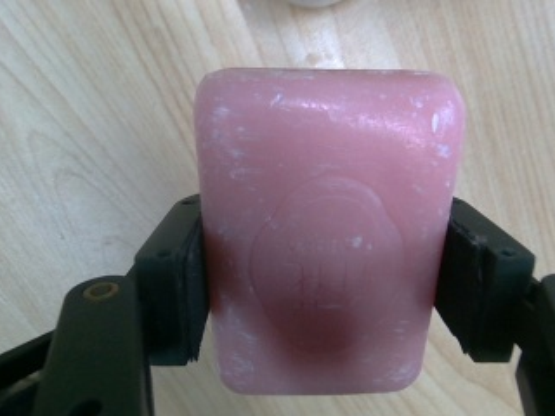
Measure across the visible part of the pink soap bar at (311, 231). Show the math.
Real span ≈ 4.6 cm
Opposite edges: (205, 231), (444, 231)
Span in the image = 444 - 205 = 239 px
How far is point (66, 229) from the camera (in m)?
0.14
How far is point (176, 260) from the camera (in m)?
0.07
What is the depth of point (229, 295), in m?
0.08
